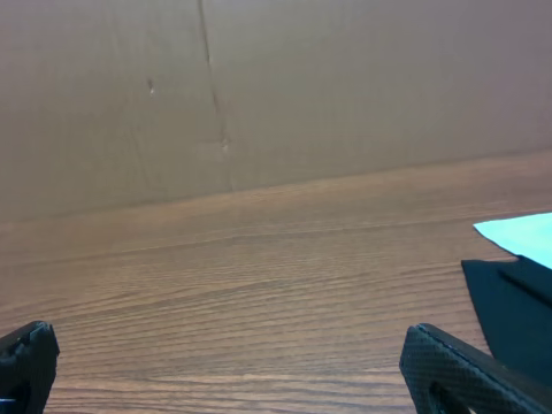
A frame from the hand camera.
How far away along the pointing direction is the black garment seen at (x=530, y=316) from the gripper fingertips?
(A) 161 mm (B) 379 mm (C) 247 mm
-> (A)
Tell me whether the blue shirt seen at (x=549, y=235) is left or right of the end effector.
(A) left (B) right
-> (B)
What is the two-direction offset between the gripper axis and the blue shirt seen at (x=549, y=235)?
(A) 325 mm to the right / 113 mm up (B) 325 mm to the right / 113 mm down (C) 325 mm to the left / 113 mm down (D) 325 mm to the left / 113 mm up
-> (B)
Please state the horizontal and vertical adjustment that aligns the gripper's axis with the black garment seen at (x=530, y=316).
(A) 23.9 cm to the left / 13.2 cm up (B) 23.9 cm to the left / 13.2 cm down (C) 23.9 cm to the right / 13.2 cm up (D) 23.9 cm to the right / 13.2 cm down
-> (D)
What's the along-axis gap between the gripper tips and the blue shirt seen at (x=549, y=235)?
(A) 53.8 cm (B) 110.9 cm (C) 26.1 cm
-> (C)
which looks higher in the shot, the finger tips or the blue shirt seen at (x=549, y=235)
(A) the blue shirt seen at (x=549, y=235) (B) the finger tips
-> (A)
